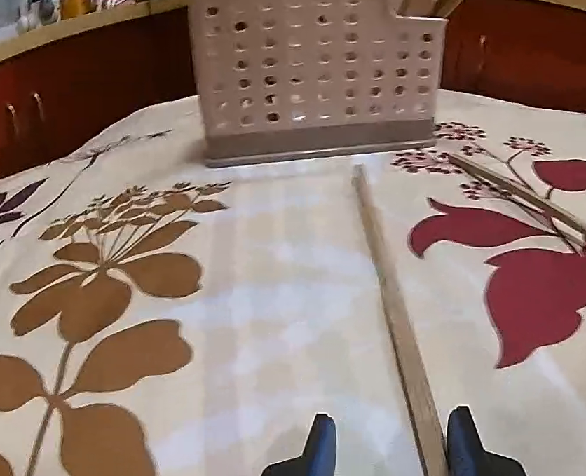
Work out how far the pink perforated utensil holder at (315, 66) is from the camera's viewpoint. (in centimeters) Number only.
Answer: 28.8
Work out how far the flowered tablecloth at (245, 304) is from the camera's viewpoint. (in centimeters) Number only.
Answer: 18.2
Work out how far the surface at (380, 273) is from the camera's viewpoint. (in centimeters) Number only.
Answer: 18.9
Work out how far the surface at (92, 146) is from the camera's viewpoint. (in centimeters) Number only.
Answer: 55.5
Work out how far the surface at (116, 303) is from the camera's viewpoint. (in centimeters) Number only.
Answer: 19.4
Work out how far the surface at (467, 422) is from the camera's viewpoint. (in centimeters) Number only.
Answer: 10.0
